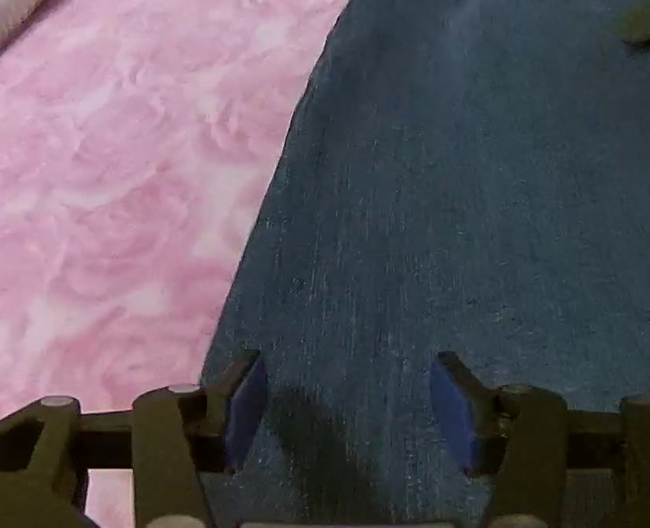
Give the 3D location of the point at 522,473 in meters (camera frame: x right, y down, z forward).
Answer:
(0.027, 0.030, 0.075)

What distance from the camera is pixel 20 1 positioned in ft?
2.002

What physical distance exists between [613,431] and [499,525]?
3.6cm

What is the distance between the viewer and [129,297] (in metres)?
0.306

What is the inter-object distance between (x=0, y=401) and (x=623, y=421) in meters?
0.305

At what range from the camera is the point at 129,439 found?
0.305 ft

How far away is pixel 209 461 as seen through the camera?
9.9 centimetres

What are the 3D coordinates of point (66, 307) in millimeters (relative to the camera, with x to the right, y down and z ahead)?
(-149, 27, 314)

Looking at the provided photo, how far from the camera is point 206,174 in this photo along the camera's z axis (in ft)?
1.158

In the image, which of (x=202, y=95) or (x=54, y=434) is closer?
(x=54, y=434)

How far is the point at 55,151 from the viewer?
42.2 centimetres

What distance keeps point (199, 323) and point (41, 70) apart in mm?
409

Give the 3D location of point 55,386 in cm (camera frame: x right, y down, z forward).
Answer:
(-14.2, 6.6, 28.1)

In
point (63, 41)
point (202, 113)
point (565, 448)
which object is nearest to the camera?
point (565, 448)

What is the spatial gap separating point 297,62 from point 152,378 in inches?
9.76

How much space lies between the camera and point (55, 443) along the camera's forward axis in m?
0.082

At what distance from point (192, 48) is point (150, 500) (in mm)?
457

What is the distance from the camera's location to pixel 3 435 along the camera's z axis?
8.3 cm

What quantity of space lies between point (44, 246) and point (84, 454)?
0.305 m

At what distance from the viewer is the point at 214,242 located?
1.032ft

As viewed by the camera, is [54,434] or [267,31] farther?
[267,31]

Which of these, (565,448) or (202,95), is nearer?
(565,448)

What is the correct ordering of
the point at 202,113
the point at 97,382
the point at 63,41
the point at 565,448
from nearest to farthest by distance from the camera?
the point at 565,448 < the point at 97,382 < the point at 202,113 < the point at 63,41
